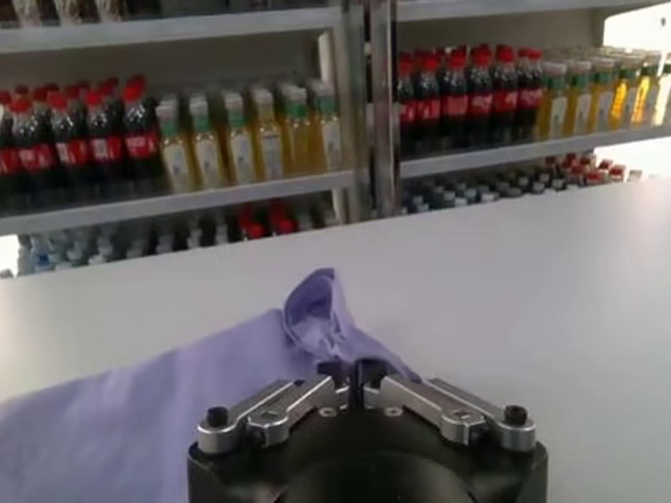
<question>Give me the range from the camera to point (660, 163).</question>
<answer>It's 156.3 cm away.</answer>
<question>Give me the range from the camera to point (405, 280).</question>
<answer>It's 45.2 cm away.</answer>
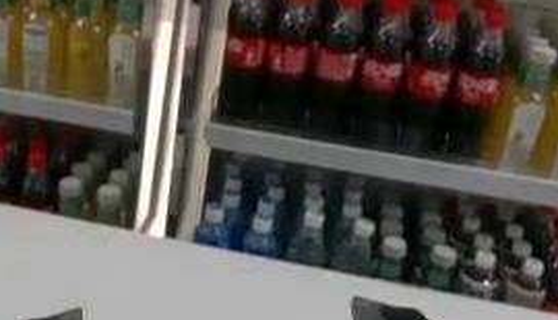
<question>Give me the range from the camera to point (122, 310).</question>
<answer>It's 47.0 cm away.</answer>
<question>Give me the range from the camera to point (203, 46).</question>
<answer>It's 103.5 cm away.</answer>
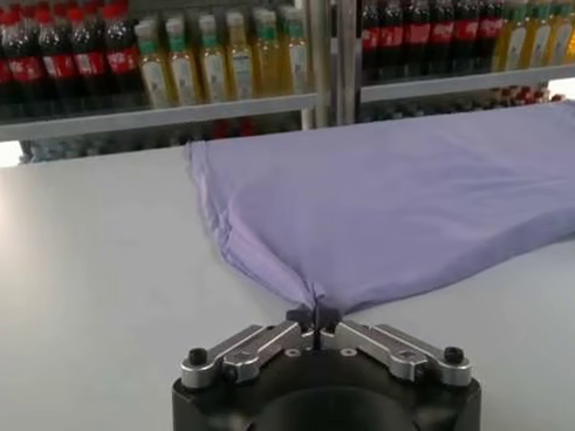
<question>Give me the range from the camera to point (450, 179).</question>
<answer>It's 39.4 cm away.</answer>
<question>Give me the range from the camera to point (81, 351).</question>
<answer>It's 23.0 cm away.</answer>
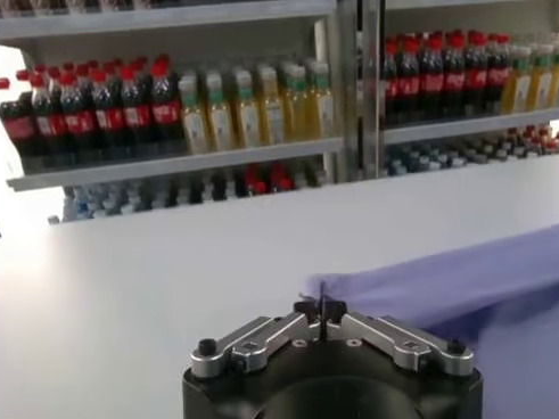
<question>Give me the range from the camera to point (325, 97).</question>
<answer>It's 103.6 cm away.</answer>
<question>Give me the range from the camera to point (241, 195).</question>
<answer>It's 115.1 cm away.</answer>
